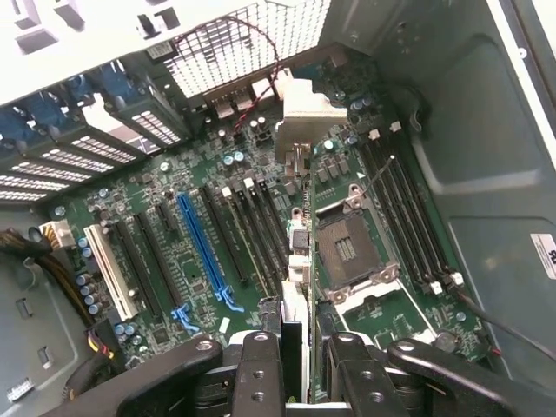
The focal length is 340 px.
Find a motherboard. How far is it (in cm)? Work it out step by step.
Pixel: (186, 238)
Edge pixels: (109, 321), (430, 198)
Apparent span = sqrt((430 - 109)**2 + (321 - 198)**2) = 344 px
Physical span ~ 30.9 cm
Distance from the camera = focal length * physical span / apparent span = 340 * 30.9 / 344 = 30.5 cm
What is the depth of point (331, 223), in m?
0.305
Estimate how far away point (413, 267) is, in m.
0.306
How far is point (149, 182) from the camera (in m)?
0.304
